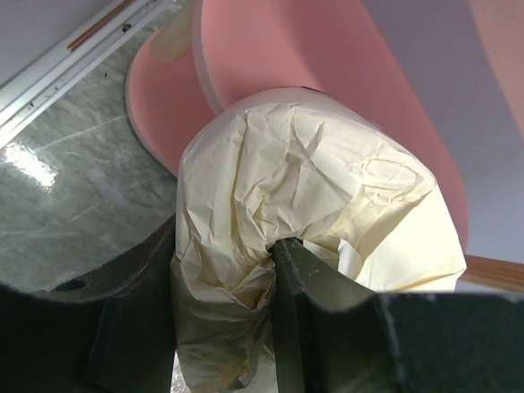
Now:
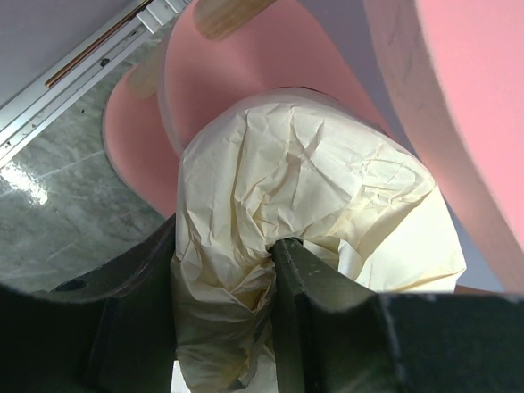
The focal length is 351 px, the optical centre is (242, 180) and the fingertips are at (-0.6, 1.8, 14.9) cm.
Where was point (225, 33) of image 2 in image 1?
out of view
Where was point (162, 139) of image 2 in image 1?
[193, 103]
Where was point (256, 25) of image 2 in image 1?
out of view
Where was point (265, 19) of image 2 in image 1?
out of view
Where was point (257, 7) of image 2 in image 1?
out of view
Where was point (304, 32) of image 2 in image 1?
out of view
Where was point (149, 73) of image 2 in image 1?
[174, 36]
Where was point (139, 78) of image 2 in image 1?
[163, 41]
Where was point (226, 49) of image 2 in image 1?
[260, 2]
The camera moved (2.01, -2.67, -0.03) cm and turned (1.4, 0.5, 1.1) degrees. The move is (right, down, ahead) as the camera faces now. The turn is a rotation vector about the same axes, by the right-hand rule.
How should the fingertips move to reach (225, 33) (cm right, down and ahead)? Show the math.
In image 1: out of view, so can't triangulate
Estimated depth ≈ 23.5 cm
Right of the camera = (x - centre x) * depth / focal length = (225 - 242) * 23.5 / 351 = -1.1 cm
Down from the camera = (y - centre y) * depth / focal length = (33 - 180) * 23.5 / 351 = -9.8 cm
From the fingertips = (right, down, depth) - fingertips = (-1.1, -9.8, 23.5) - (-0.6, 1.8, 14.9) = (-0.5, -11.6, 8.6) cm
Between the fingers? no
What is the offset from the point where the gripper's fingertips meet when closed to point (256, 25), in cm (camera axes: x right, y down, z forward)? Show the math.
In image 1: out of view, so can't triangulate
Estimated depth ≈ 26.7 cm
Right of the camera = (x - centre x) * depth / focal length = (256 - 242) * 26.7 / 351 = 1.1 cm
Down from the camera = (y - centre y) * depth / focal length = (25 - 180) * 26.7 / 351 = -11.8 cm
From the fingertips = (right, down, depth) - fingertips = (1.1, -11.8, 26.7) - (-0.6, 1.8, 14.9) = (1.7, -13.6, 11.8) cm
Between the fingers? no
